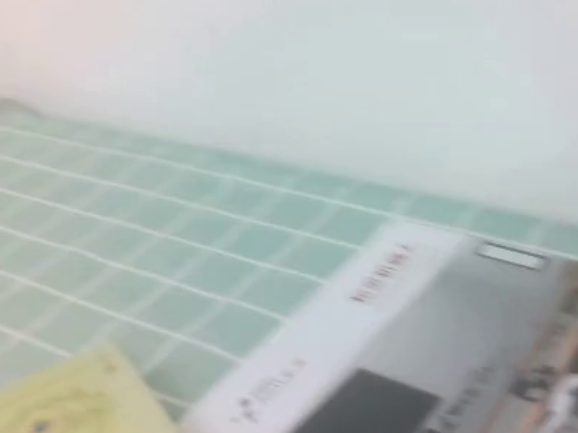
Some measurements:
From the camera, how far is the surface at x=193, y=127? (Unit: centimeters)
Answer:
71.8
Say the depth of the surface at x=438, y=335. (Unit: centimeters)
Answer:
46.7
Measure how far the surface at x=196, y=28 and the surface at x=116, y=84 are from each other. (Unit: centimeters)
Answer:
12.5
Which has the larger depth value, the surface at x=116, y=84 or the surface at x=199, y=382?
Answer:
surface at x=116, y=84
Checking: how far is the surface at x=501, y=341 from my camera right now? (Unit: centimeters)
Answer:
45.4
